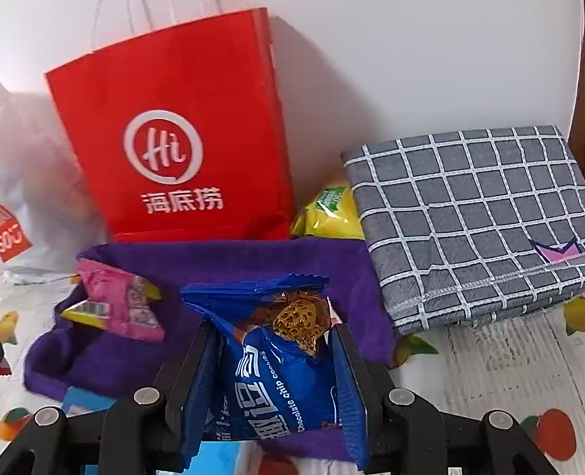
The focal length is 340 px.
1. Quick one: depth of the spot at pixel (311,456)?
approximately 8.5 inches
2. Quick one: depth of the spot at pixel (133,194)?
approximately 13.8 inches
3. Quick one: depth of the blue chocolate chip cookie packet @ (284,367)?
approximately 3.7 inches
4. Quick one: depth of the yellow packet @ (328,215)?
approximately 14.8 inches
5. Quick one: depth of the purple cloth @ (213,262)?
approximately 14.9 inches
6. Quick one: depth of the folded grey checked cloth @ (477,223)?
approximately 13.4 inches
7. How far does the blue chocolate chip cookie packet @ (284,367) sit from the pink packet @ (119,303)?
approximately 10.1 inches
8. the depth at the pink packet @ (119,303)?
approximately 11.4 inches
